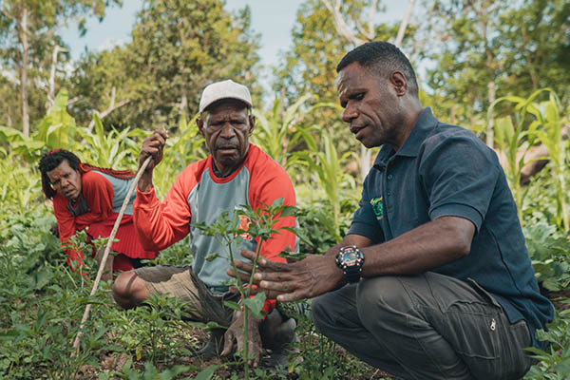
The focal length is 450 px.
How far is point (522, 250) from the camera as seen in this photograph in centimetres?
154

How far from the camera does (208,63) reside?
834 inches

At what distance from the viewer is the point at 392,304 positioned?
4.77ft

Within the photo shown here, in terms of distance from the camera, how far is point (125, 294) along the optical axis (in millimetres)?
2270

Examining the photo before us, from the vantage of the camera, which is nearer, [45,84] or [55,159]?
[55,159]

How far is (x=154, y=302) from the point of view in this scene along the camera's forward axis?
179 cm

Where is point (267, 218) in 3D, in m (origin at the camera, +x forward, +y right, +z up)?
(1.46, -0.06, -0.09)

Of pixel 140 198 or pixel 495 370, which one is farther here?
pixel 140 198

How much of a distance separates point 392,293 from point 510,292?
405 mm

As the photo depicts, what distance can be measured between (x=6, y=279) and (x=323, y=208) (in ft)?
9.75

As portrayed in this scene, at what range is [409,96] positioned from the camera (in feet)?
5.77

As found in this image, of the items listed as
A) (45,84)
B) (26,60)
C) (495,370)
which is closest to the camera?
(495,370)

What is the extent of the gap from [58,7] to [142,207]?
19401 millimetres

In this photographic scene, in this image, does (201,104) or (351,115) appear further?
(201,104)

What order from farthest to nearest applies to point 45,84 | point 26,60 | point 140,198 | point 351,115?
point 45,84 > point 26,60 > point 140,198 > point 351,115

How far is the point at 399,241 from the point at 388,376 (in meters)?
0.91

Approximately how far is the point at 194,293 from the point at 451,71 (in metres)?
20.2

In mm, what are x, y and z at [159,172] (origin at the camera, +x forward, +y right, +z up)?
(4797, -1335, 186)

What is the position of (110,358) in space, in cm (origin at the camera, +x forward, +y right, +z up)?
(221, -85, -82)

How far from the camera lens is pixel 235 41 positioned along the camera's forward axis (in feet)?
74.4

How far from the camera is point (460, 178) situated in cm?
141

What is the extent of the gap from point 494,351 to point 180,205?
165 cm

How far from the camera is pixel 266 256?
198cm
